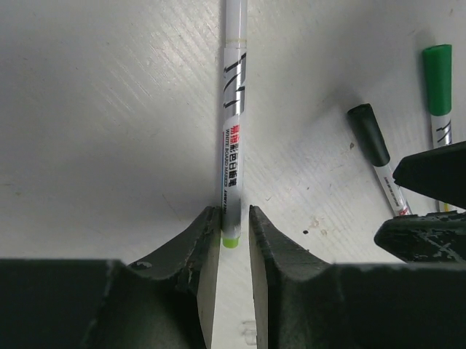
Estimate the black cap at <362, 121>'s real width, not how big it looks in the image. Around 12 millimeters, I'd say.
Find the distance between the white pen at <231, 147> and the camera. 135 millimeters.
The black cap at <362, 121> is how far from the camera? 149 millimeters from the camera.
